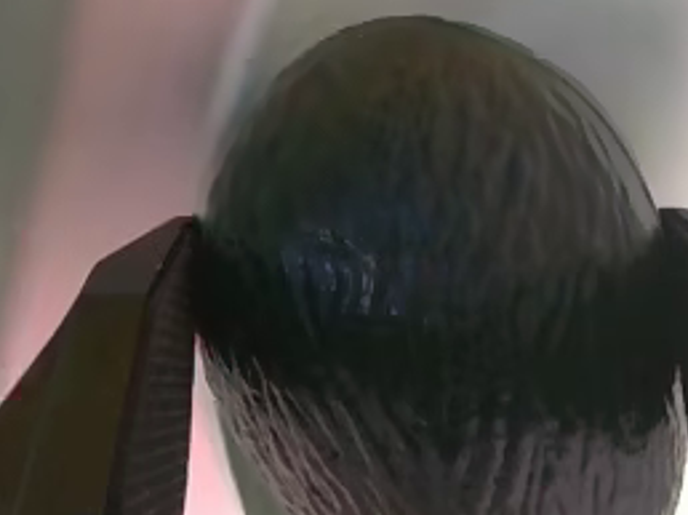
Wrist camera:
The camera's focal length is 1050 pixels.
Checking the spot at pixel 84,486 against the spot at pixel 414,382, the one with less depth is the spot at pixel 84,486.
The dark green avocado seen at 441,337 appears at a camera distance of 105 millimetres.
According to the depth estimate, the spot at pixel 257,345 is 113 millimetres from the camera.
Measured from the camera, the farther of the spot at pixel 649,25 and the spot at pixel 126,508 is the spot at pixel 649,25.
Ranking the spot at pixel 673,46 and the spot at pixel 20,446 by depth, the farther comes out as the spot at pixel 673,46.
